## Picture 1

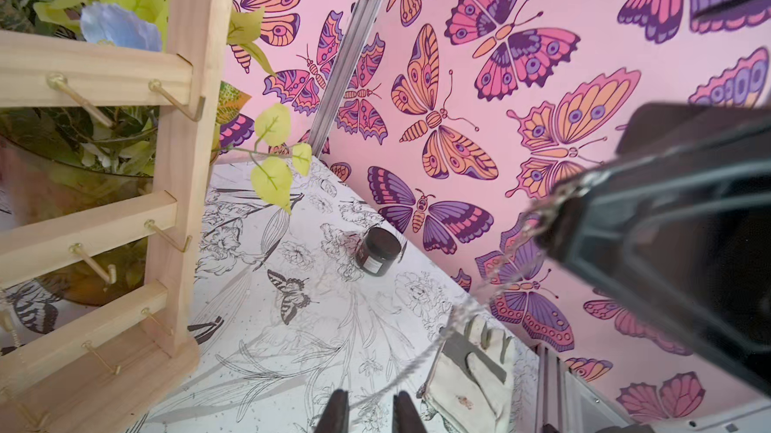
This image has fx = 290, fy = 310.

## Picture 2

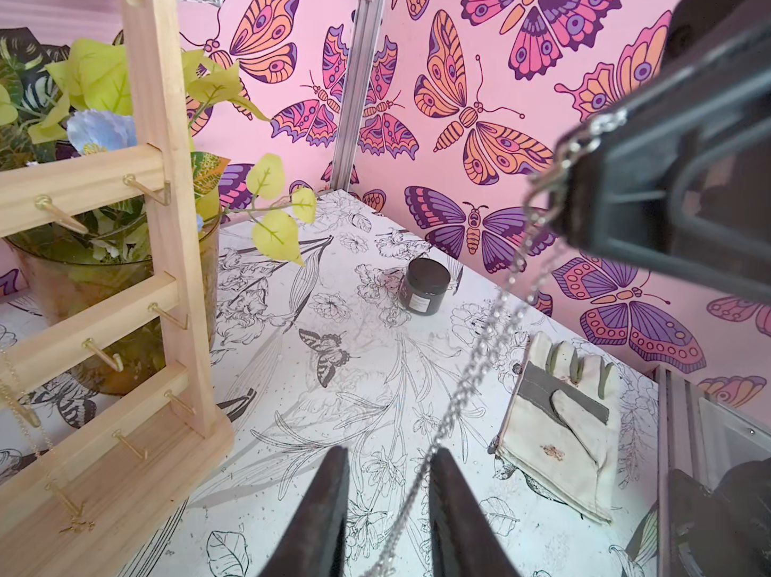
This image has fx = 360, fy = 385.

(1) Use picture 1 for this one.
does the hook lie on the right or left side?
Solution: left
